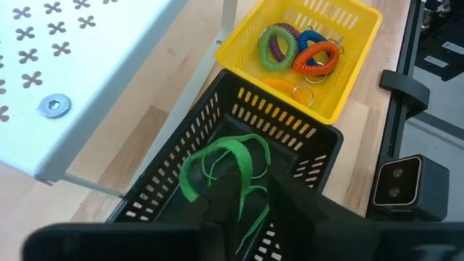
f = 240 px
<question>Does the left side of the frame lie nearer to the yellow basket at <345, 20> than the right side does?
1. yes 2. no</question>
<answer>2.</answer>
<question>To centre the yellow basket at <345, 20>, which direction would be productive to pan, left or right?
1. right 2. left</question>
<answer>1.</answer>
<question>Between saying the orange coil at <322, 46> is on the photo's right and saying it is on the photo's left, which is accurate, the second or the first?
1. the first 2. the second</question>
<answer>1.</answer>
